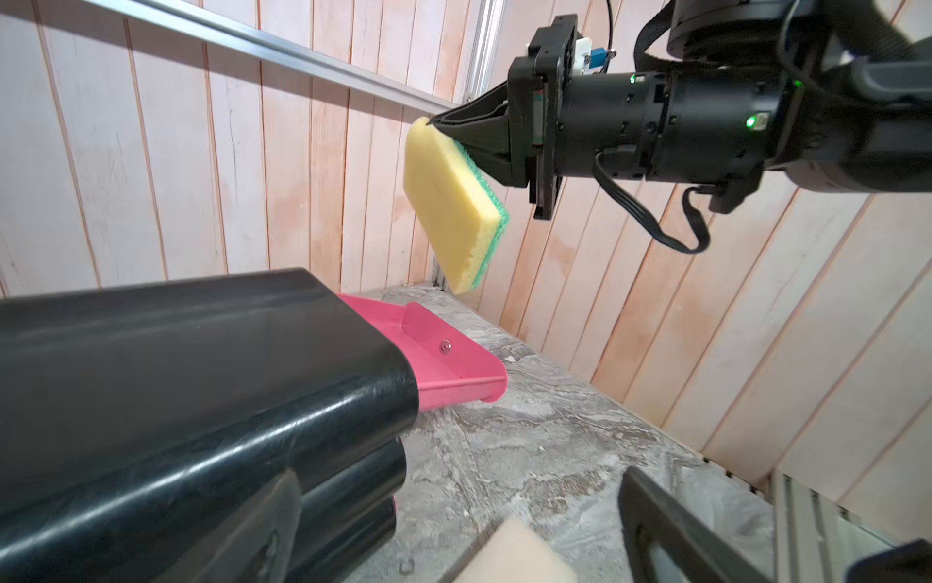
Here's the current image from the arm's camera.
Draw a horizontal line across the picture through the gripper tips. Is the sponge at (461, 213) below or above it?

above

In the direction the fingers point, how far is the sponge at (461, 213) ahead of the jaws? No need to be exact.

0.16 m

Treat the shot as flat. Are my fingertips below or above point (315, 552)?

above

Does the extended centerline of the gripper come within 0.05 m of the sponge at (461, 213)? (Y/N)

Y

